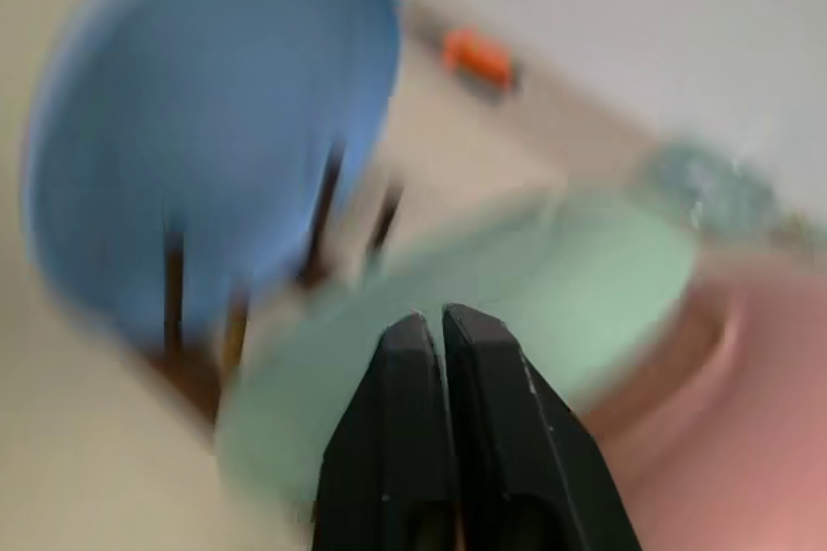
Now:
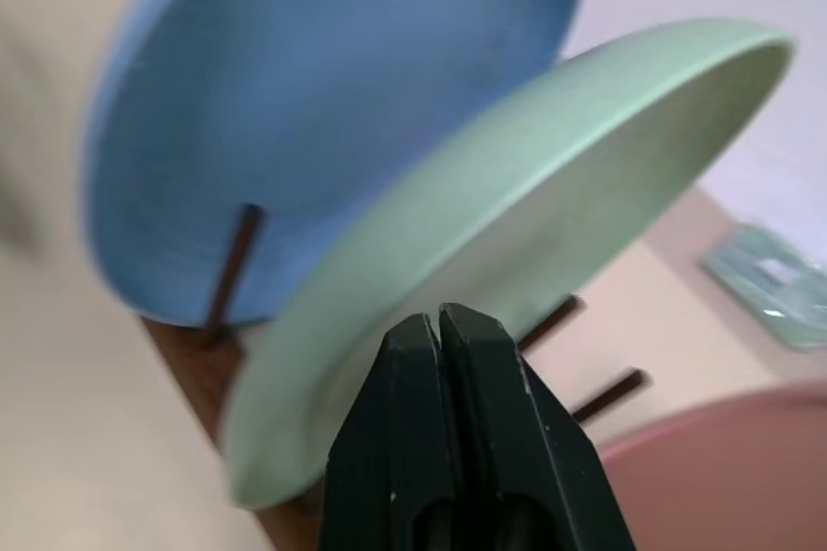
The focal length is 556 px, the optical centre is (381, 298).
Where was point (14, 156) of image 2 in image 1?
out of view
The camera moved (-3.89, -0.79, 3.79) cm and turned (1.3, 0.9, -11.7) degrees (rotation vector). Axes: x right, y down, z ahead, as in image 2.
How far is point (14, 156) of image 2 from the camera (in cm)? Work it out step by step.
Match in image 1: out of view, so can't triangulate
Depth by eye: about 25.5 cm
